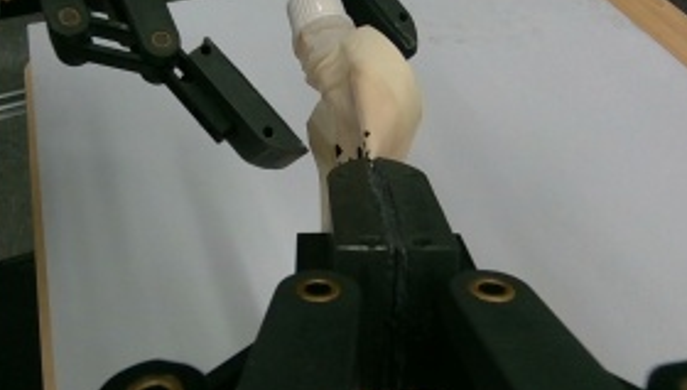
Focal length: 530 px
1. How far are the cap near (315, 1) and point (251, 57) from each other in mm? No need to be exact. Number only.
297
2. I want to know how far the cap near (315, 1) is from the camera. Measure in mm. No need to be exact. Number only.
140
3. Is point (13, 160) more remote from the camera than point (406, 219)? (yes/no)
yes
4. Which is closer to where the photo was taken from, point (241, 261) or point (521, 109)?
point (241, 261)
